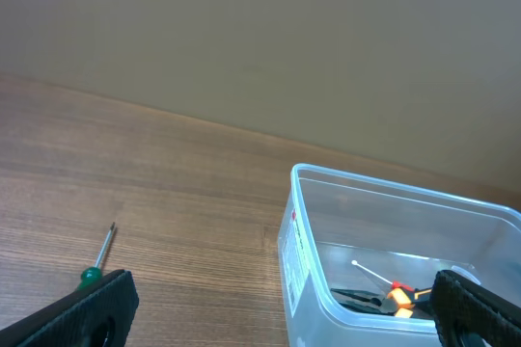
> sideways offset the container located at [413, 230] vs gripper
Answer in millimeters.
right 161
> Along the gripper's pointing direction, how far is the fingertip plane from the green screwdriver (millimeters)? Just the number.
119
> By how much should the gripper move forward to bring its tips level with the container (millimeters)? Just the number.
254
> Relative to the hand, does the green screwdriver fall on the left or right?
left
